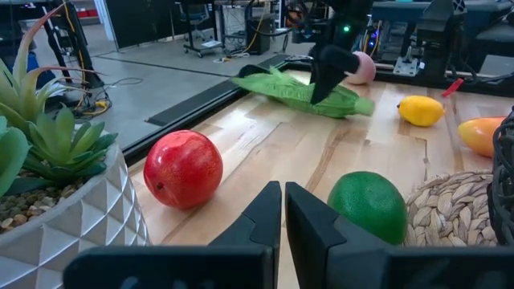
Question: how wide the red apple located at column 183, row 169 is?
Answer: 7.8 cm.

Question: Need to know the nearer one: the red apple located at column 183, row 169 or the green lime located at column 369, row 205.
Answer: The green lime.

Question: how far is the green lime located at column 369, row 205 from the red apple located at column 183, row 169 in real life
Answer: 16.7 cm.

